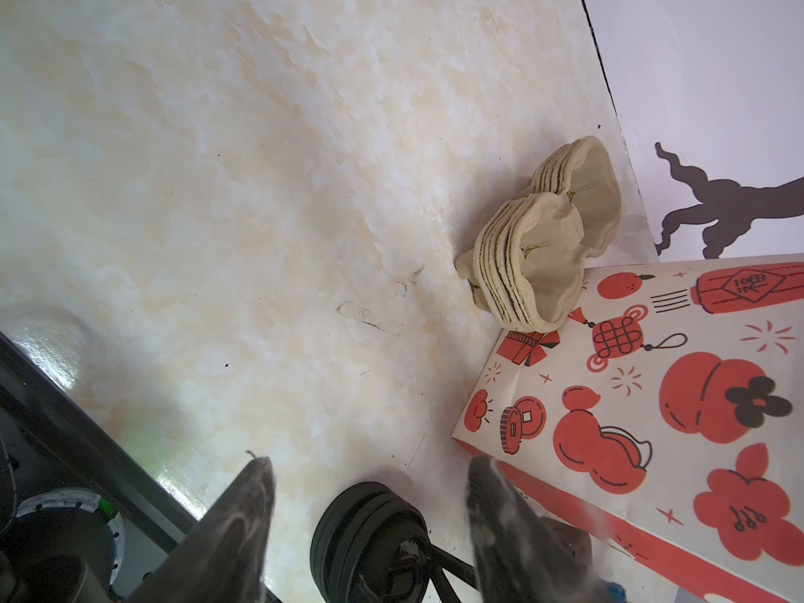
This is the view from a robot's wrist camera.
[request] If the open red-and-white paper bag at (x=688, y=417) swapped spots with whatever lies at the centre of the frame, would the open red-and-white paper bag at (x=688, y=417) head left or right?
[reply] left
[request] Should a centred tool travel away from or towards the left side of the frame to grab the open red-and-white paper bag at (x=688, y=417)?
[reply] away from
